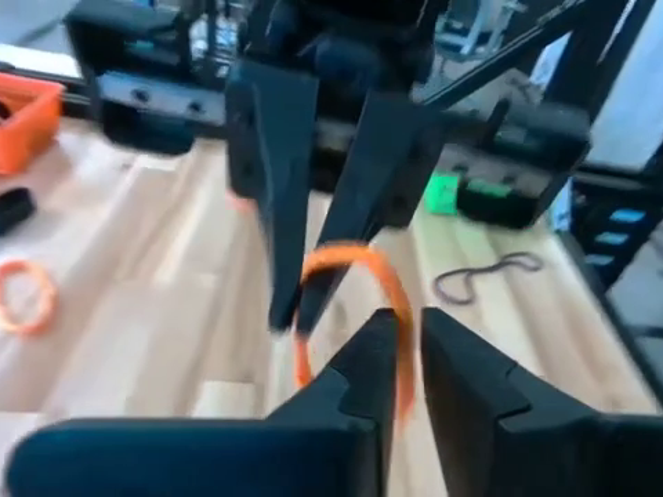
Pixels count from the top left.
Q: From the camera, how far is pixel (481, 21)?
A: About 2684 millimetres
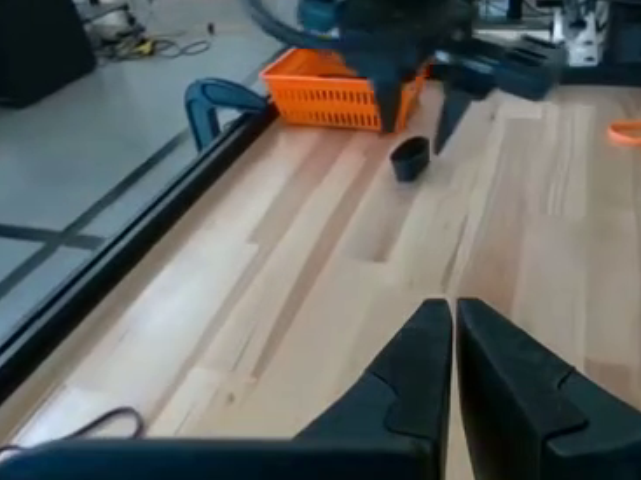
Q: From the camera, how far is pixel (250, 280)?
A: About 407 millimetres
